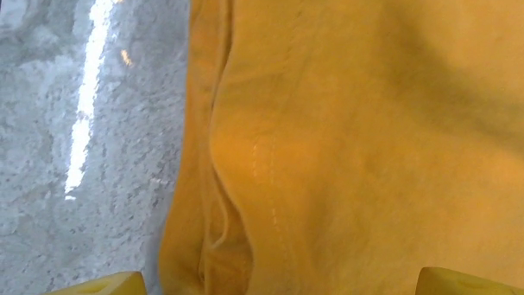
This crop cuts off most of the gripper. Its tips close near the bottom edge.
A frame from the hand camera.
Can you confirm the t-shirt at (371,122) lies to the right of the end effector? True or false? True.
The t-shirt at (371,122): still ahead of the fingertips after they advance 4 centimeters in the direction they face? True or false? True.
